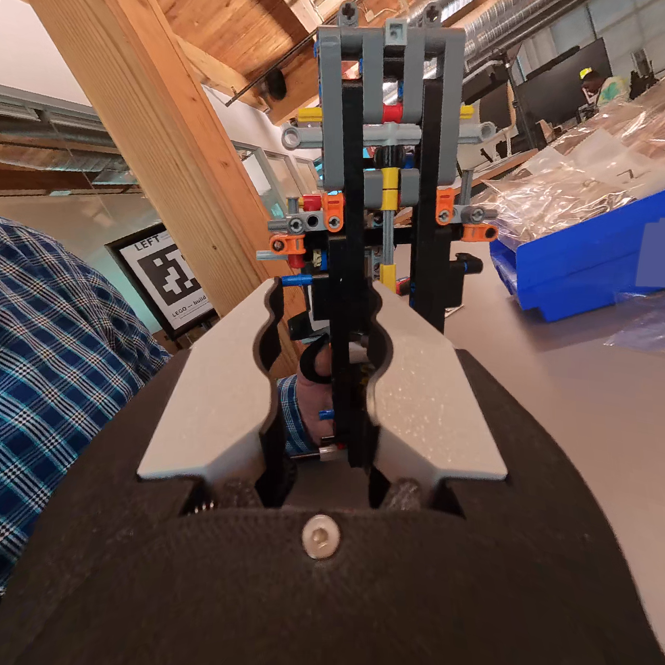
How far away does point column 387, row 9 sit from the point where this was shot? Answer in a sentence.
From the viewpoint of this photo, point column 387, row 9 is 397.9 cm away.
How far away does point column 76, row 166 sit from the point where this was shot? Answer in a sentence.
From the viewpoint of this photo, point column 76, row 166 is 272.8 cm away.
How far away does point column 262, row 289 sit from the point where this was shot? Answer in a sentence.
From the viewpoint of this photo, point column 262, row 289 is 11.9 cm away.
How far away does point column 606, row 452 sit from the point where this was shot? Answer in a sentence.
From the viewpoint of this photo, point column 606, row 452 is 22.3 cm away.
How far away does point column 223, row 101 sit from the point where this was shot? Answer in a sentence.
From the viewpoint of this photo, point column 223, row 101 is 372.1 cm away.
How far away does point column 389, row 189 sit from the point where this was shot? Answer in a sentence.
From the viewpoint of this photo, point column 389, row 189 is 13.1 cm away.
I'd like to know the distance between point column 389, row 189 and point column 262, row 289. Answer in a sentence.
From point column 389, row 189 to point column 262, row 289 it is 6.7 cm.
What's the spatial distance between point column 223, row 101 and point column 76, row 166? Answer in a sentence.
The direct distance between point column 223, row 101 and point column 76, row 166 works out to 191.2 cm.
